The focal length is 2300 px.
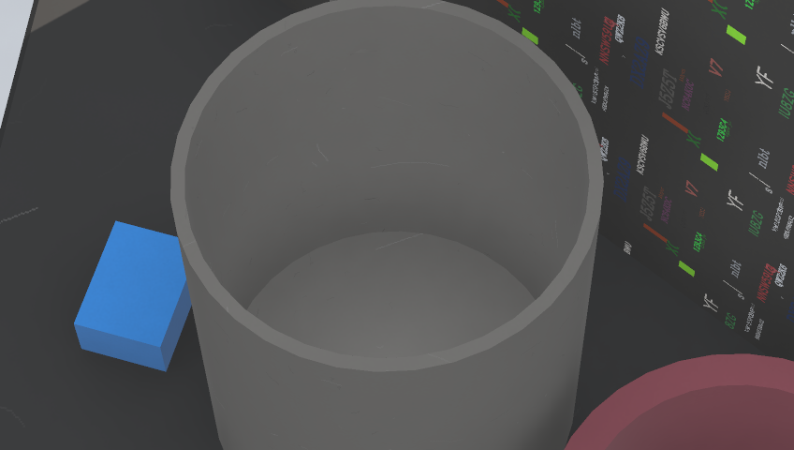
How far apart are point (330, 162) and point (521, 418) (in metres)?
0.088

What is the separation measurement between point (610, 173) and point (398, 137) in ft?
0.181

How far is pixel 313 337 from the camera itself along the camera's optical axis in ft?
1.898

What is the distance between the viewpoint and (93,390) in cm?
57.7

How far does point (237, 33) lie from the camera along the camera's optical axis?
627mm

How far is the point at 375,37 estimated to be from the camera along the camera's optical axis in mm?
512

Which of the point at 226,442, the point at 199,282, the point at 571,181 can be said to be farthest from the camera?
the point at 226,442

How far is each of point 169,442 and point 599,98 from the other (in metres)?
0.136

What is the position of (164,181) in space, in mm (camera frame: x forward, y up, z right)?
(605, 11, -61)

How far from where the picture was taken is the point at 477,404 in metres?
0.484

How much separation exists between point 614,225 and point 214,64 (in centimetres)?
11.9

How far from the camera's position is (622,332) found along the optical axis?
0.583m

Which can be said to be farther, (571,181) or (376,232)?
(376,232)

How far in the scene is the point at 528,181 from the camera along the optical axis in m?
0.539

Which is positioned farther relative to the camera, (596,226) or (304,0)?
(304,0)

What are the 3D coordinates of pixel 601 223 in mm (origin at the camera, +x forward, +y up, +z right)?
(590, 0, 52)

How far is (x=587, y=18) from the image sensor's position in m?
0.520
